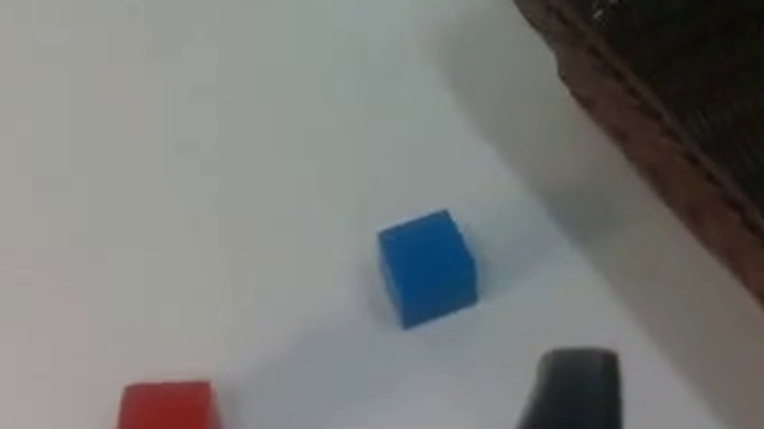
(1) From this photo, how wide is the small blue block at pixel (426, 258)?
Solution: approx. 3.2 centimetres
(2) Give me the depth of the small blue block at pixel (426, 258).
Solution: approx. 51.8 centimetres
